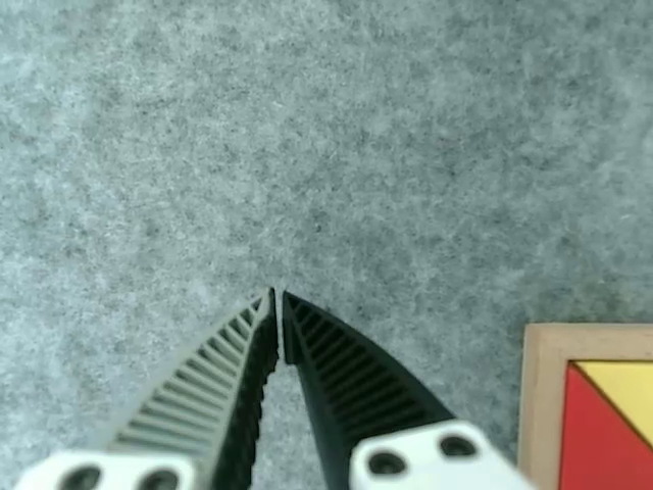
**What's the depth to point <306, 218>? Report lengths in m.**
0.149 metres or so.

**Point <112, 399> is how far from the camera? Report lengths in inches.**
Its depth is about 6.0 inches.

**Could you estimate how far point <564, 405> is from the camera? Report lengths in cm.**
14.7 centimetres from the camera.

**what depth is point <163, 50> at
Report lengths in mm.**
It's 144 millimetres away.

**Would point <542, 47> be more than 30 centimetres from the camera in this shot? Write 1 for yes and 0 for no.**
0

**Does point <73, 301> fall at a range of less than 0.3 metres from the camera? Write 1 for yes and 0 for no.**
1

